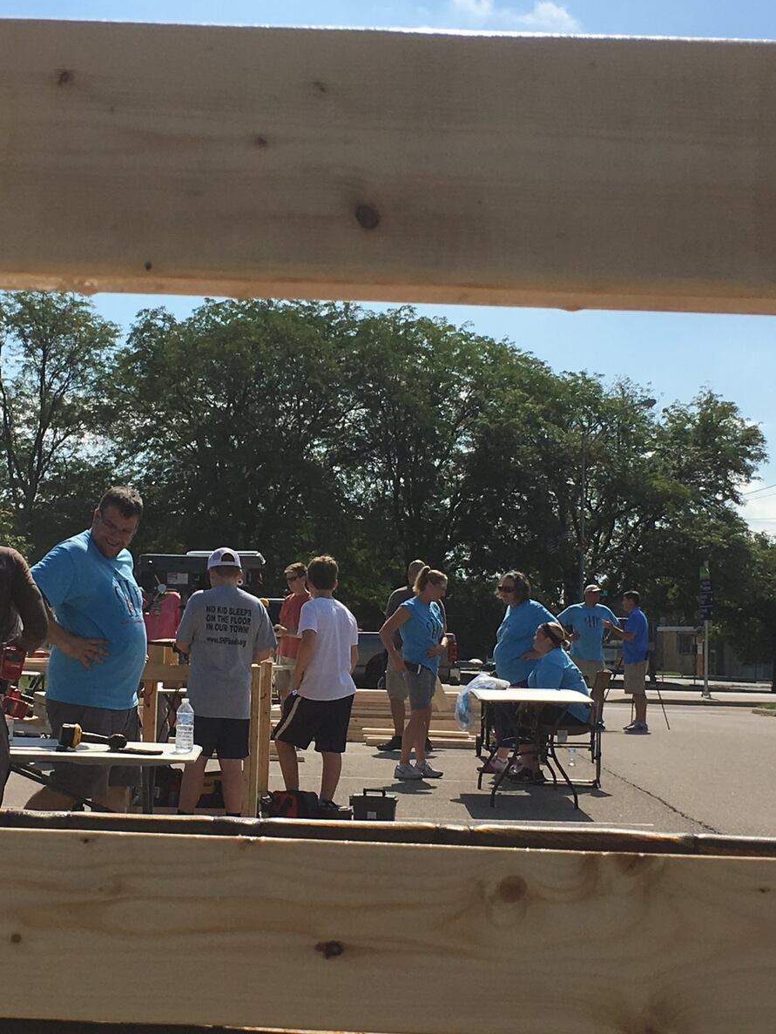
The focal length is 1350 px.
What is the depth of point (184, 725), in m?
6.47
